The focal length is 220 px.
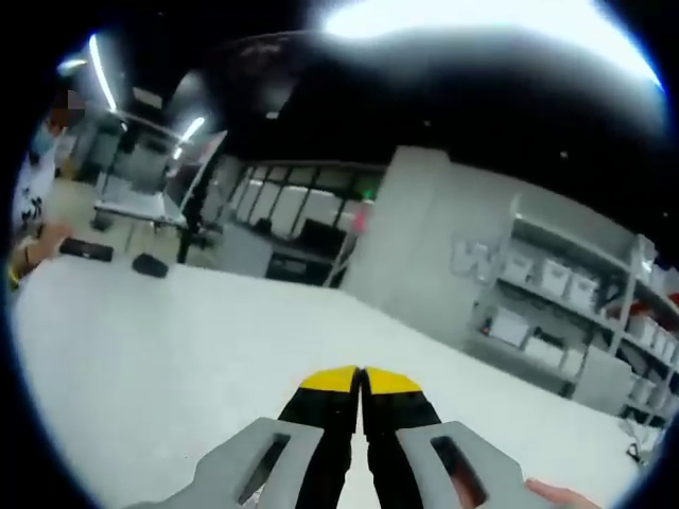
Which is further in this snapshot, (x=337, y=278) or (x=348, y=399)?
(x=337, y=278)

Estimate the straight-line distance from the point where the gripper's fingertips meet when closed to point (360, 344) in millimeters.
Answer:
451

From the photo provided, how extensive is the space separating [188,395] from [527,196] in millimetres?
3147

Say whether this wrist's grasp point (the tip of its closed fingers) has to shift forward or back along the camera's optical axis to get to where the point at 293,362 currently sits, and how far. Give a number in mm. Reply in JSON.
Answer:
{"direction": "forward", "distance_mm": 225}

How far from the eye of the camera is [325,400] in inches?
2.91

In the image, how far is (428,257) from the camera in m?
2.553

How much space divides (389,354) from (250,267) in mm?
1860

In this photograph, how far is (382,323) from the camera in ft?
2.674

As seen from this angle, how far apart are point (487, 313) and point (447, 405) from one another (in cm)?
206.2

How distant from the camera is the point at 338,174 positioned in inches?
150.94

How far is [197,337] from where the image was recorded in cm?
27.9

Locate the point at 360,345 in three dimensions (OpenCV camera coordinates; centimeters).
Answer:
(1.9, 20.6, 54.7)

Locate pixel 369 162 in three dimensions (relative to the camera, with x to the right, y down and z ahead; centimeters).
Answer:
(27.1, -161.6, 333.4)

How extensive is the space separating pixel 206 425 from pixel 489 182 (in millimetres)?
3091

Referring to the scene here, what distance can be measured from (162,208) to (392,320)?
3.001 ft

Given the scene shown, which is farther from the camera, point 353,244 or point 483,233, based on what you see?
point 353,244

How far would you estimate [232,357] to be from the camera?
0.931 ft

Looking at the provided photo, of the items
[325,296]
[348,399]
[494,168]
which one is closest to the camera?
[348,399]

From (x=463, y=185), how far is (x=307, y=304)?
2.604m

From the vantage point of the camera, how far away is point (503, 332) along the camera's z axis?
1692 mm

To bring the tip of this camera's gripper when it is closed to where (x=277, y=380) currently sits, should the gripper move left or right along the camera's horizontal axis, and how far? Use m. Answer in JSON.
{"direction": "left", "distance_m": 0.121}

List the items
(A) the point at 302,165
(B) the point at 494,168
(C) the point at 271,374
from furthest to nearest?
(A) the point at 302,165
(B) the point at 494,168
(C) the point at 271,374

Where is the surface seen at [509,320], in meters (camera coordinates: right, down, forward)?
(1.456, 0.526, 1.677)

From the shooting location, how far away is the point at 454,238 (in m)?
2.439

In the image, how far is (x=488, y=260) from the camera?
221.5cm

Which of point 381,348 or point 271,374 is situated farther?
point 381,348

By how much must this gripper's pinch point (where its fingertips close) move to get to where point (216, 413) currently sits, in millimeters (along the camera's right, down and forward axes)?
(-159, 107, 44)
